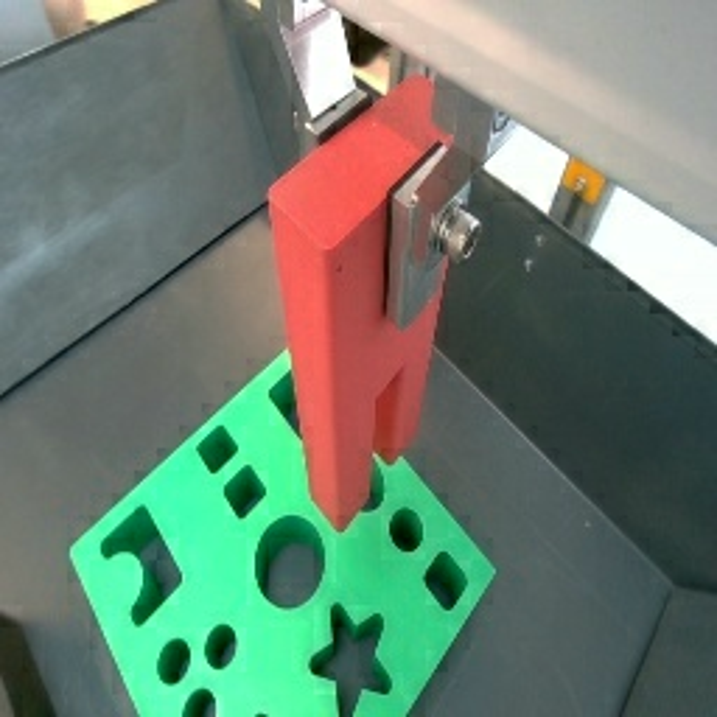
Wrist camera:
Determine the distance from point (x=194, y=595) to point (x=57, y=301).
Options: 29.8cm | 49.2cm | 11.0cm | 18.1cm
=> 29.8cm
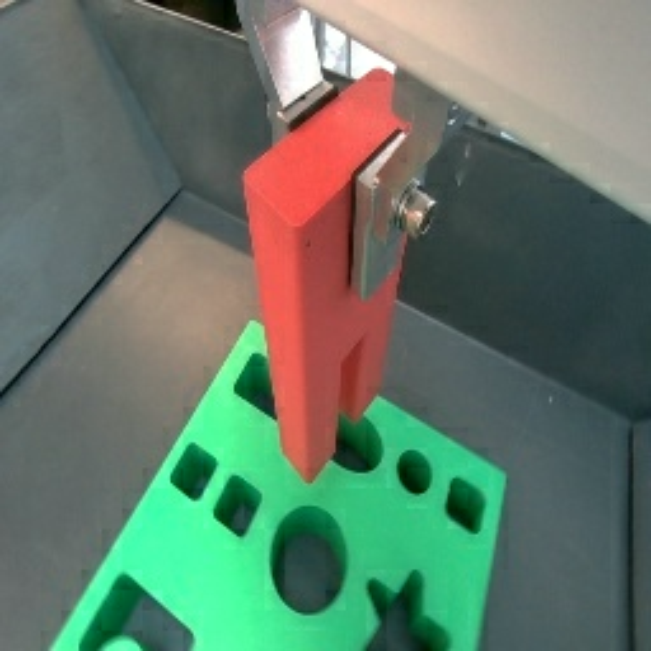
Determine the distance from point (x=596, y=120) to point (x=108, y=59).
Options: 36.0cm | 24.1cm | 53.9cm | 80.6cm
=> 53.9cm
